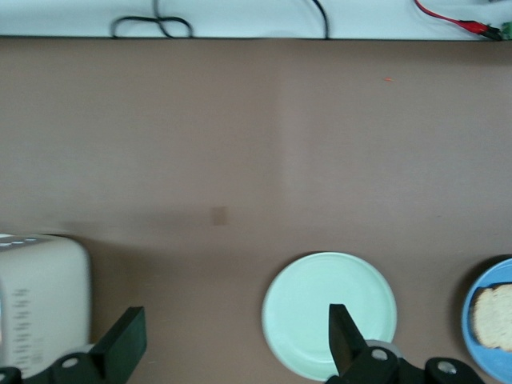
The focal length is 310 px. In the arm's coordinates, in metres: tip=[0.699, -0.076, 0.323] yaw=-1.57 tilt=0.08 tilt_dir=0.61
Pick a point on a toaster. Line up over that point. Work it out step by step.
Toaster: at (45, 271)
Spot straight below the gripper: (262, 229)
Error right in the picture ~ -0.280 m
Error up in the picture ~ -0.036 m
Picture right, in the arm's axes = (cos(yaw), sin(yaw)) = (cos(-1.57), sin(-1.57)) = (0.001, -1.000)
Picture up, in the arm's axes = (-sin(yaw), cos(yaw)) = (1.000, 0.001)
Move = error right * picture right + error up * picture up = -0.280 * (0.001, -1.000) + (-0.036) * (1.000, 0.001) = (-0.036, 0.280) m
Target = tip + move = (0.699, -0.076) + (-0.036, 0.280) = (0.663, 0.204) m
Distance to move = sqrt((-0.036)**2 + 0.280**2) = 0.282 m
Already lined up (within 0.02 m)? 0.282 >= 0.02, so no
